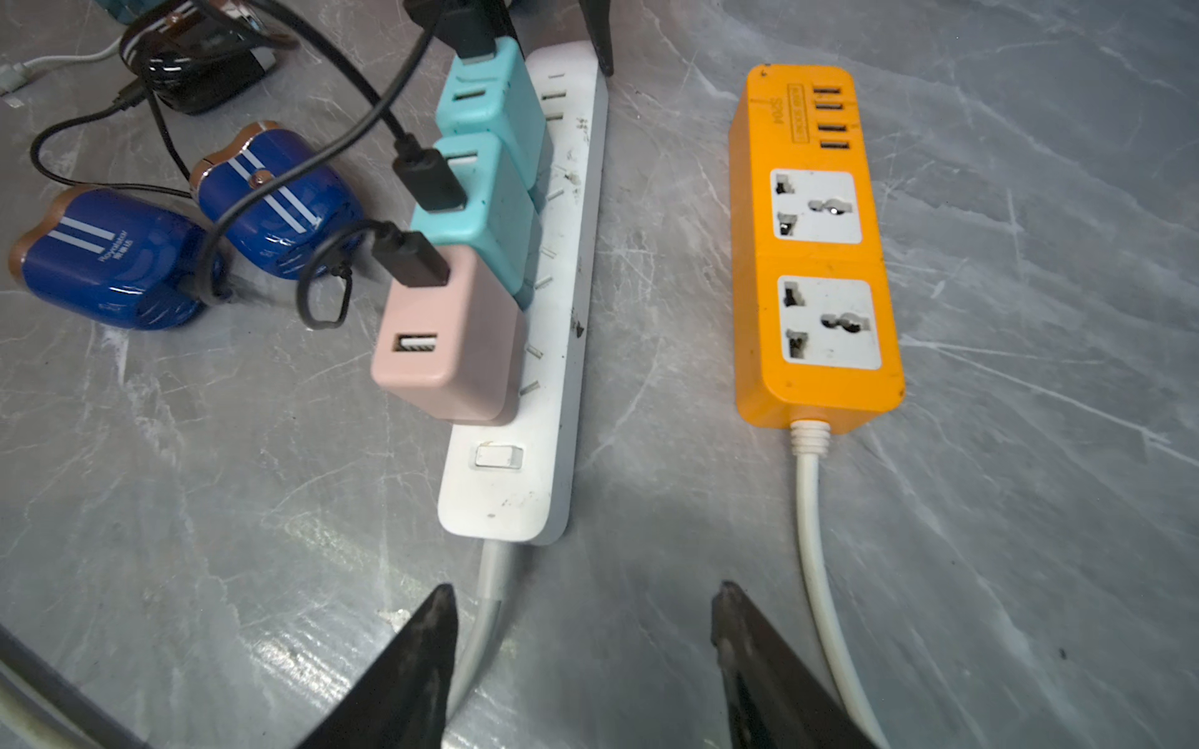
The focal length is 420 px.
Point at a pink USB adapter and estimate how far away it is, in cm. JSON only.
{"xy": [448, 338], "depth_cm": 11.2}
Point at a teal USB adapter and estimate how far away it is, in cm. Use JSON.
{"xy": [494, 98], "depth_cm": 14.4}
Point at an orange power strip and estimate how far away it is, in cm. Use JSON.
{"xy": [816, 260], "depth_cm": 16.3}
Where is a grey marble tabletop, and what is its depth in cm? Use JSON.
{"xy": [260, 485], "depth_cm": 17.5}
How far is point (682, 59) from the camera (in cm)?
24.8
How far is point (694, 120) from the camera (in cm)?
23.2
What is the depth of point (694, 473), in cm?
16.8
